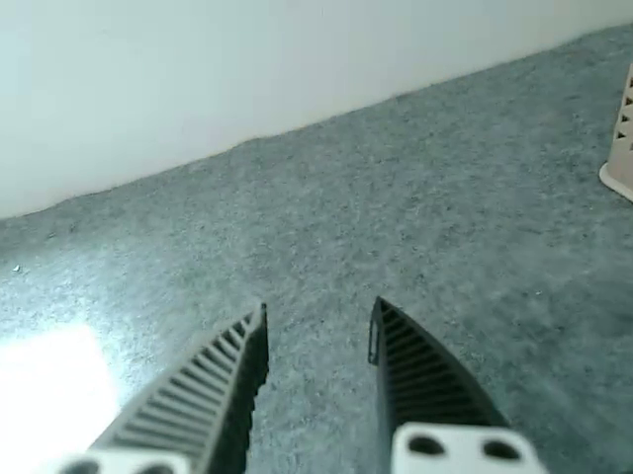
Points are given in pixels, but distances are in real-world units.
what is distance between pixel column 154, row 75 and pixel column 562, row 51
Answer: 46.2 cm.
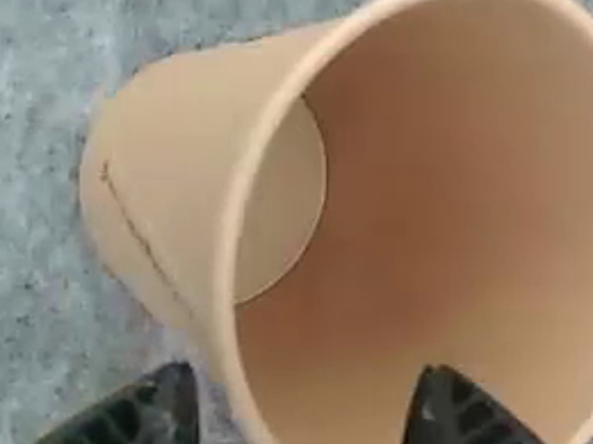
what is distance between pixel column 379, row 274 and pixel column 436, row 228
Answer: 1.7 cm.
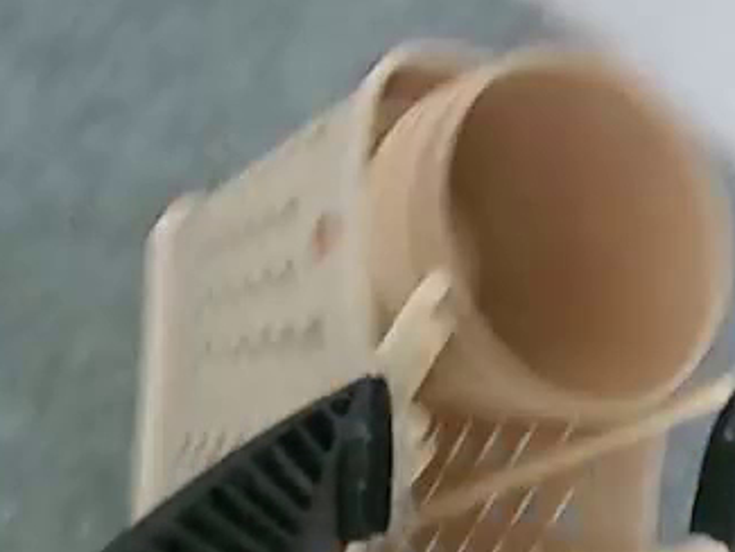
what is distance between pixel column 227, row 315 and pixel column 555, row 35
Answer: 23.9 cm.
